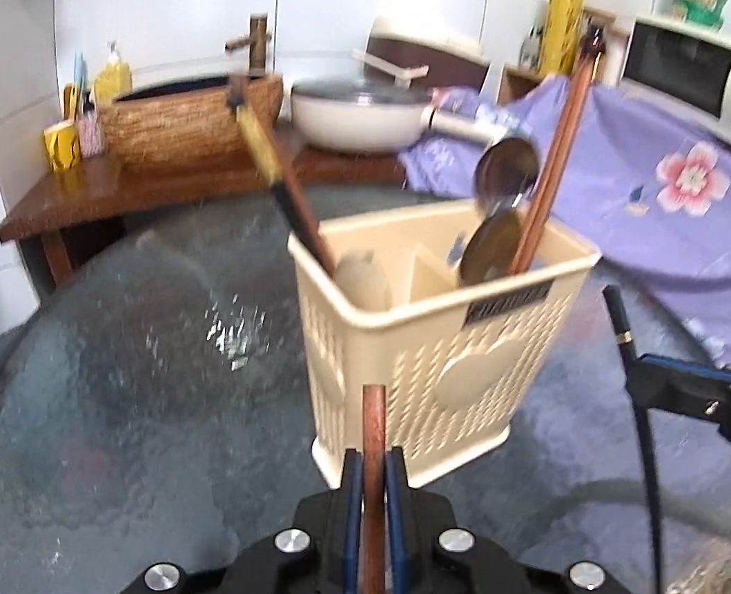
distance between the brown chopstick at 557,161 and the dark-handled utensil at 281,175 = 6.1 inches
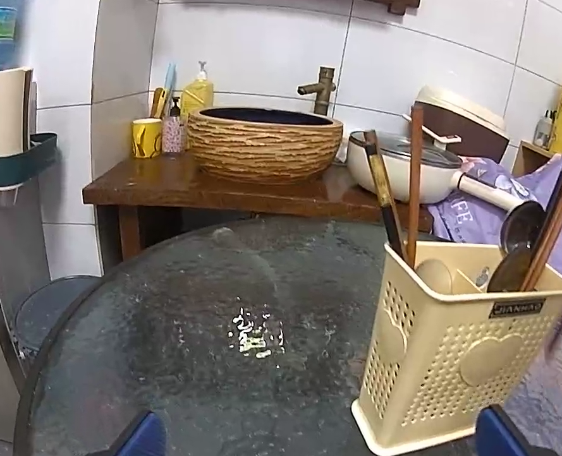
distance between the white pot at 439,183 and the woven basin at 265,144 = 15.5 inches
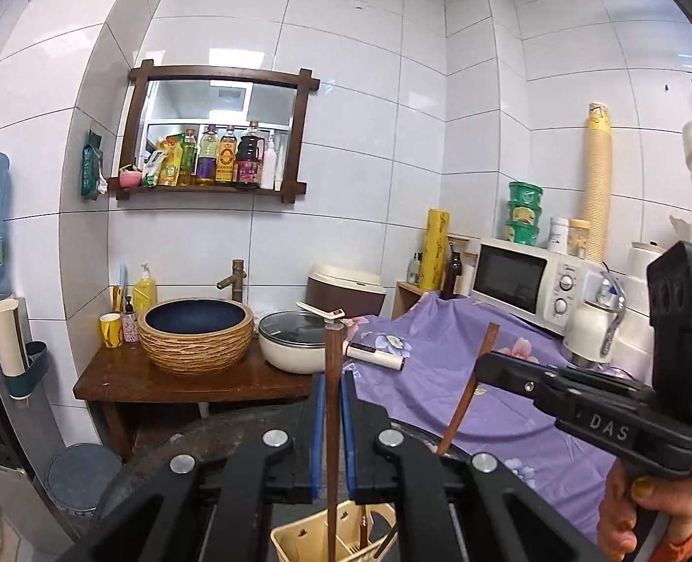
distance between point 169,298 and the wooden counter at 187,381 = 18.0 inches
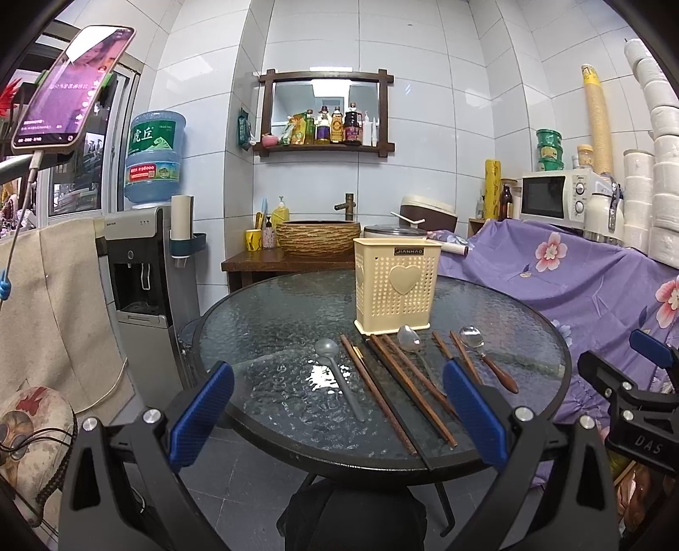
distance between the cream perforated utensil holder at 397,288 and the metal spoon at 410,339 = 3.4 inches
